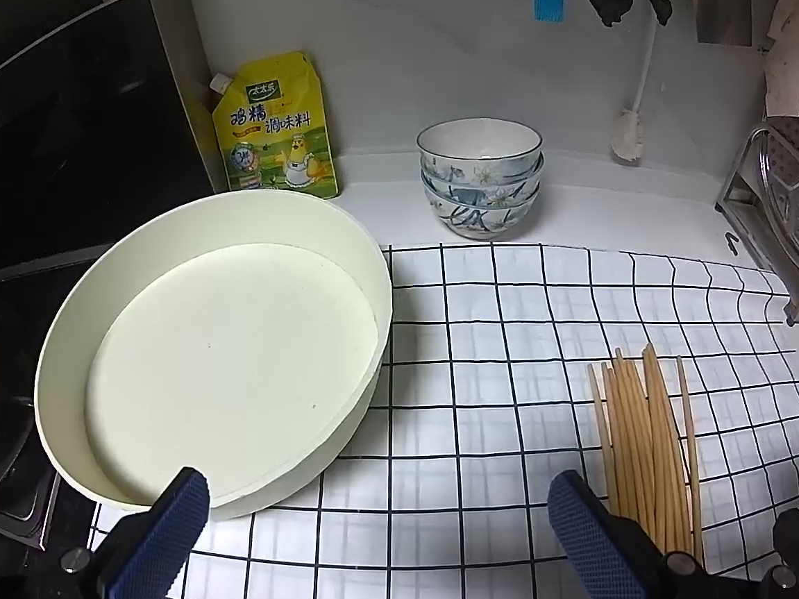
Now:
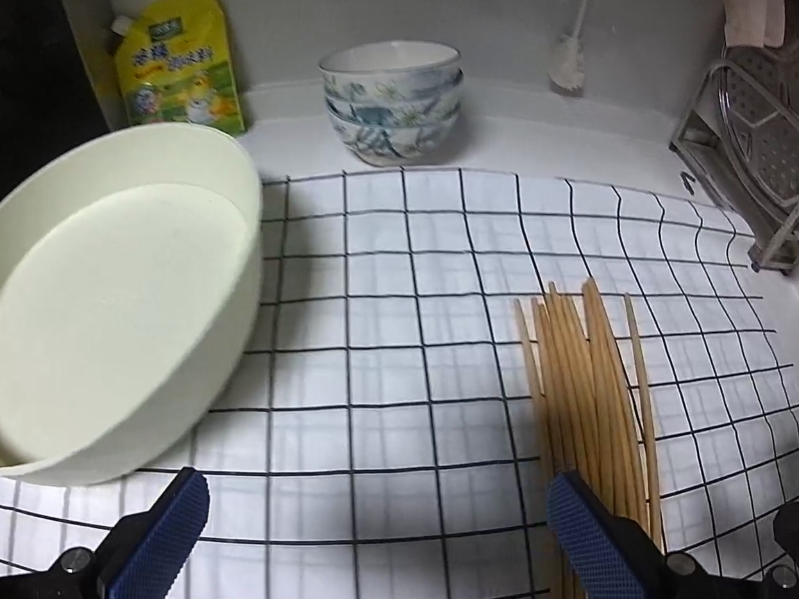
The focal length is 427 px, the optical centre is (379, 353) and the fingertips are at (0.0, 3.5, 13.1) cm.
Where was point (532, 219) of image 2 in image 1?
[601, 290]
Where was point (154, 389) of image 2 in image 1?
[321, 440]
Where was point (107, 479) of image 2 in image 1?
[238, 515]
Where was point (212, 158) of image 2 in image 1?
[325, 227]
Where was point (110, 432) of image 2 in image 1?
[276, 479]
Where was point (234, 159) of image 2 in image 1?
[351, 231]
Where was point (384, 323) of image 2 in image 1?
[483, 384]
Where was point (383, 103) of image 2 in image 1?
[478, 186]
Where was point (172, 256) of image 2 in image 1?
[293, 316]
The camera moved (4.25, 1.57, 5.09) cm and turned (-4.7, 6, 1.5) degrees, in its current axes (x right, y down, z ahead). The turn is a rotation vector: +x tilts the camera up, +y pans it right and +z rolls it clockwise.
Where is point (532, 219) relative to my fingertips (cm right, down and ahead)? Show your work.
Same point in image 1: (601, 290)
Lens distortion: too large to triangulate
Depth by eye ≈ 32.0 cm
Right of the camera ≈ 12.5 cm
Down from the camera ≈ -10.9 cm
From the fingertips = (right, down, depth) − fingertips = (12.5, -10.9, 32.0) − (0.0, 3.5, 13.1) = (12.5, -14.4, 18.9) cm
Would the fingertips close on that exact spot? no
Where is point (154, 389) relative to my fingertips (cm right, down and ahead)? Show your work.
Same point in image 1: (321, 440)
Lens distortion: too large to triangulate
Depth by eye ≈ 16.2 cm
Right of the camera ≈ -9.5 cm
Down from the camera ≈ 1.5 cm
From the fingertips = (right, down, depth) − fingertips = (-9.5, 1.5, 16.2) − (0.0, 3.5, 13.1) = (-9.5, -2.0, 3.1) cm
Would the fingertips close on that exact spot? no
